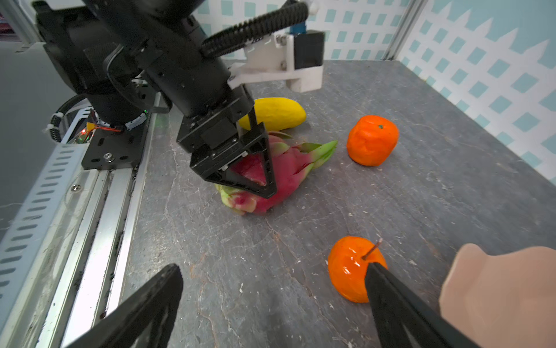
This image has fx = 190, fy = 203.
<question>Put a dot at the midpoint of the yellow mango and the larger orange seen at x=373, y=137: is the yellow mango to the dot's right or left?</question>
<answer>left</answer>
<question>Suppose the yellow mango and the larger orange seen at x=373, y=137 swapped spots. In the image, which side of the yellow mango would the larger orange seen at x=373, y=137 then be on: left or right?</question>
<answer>left</answer>
